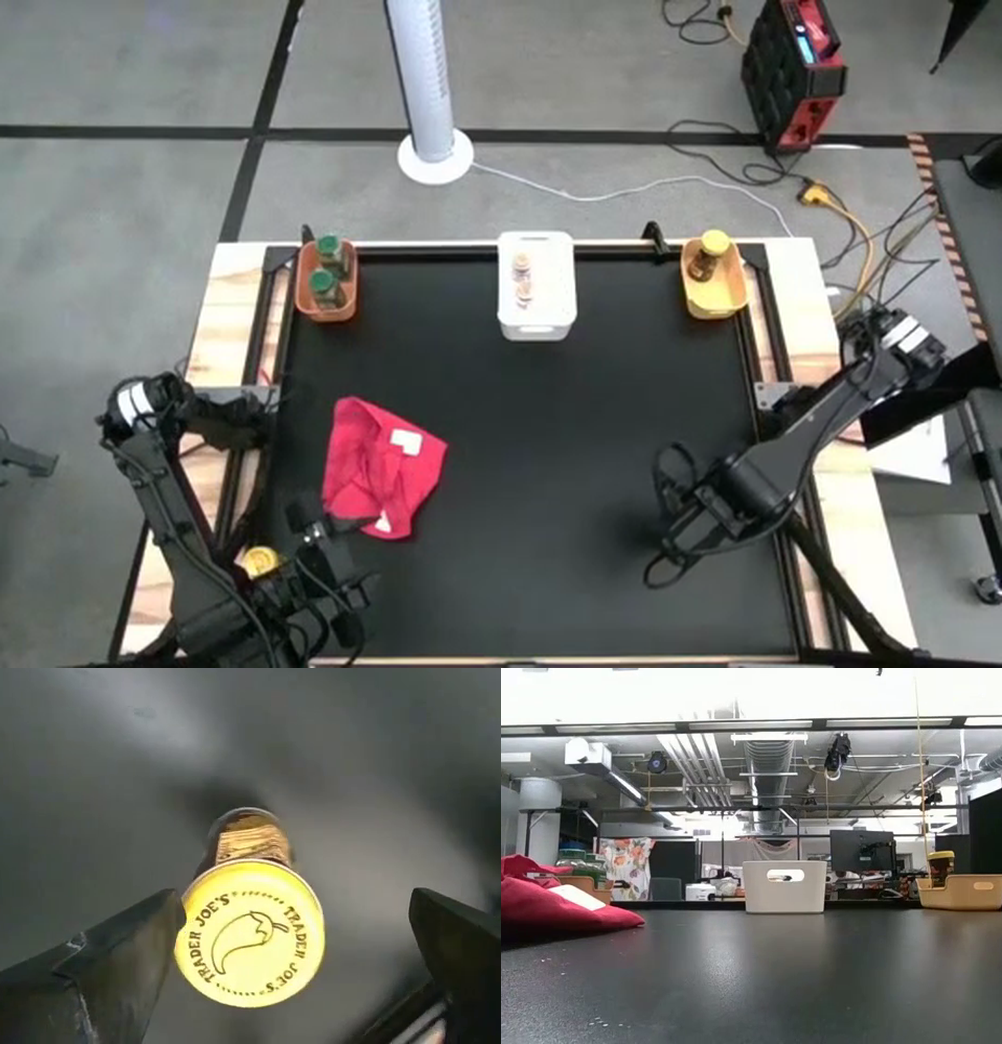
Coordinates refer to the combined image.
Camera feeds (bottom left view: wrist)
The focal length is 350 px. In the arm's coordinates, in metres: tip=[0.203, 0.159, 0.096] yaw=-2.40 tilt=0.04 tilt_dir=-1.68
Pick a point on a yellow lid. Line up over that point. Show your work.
Yellow lid: at (247, 938)
Where the gripper would land: (302, 907)
Gap right in the picture ≈ -0.017 m
Gap up in the picture ≈ -0.006 m
Picture right, in the arm's axes = (cos(yaw), sin(yaw)) = (cos(-2.40), sin(-2.40)) = (-0.737, -0.675)
Picture up, in the arm's axes = (-sin(yaw), cos(yaw)) = (0.675, -0.737)
Move = gap right × picture right + gap up × picture up = -0.017 × (-0.737, -0.675) + (-0.006) × (0.675, -0.737) = (0.008, 0.016) m
Target = tip + move = (0.203, 0.159) + (0.008, 0.016) = (0.211, 0.175) m
Length of the move = √(0.008² + 0.016²) = 0.018 m
Lined up before the move (within 0.02 m)? 0.018 < 0.02, so yes
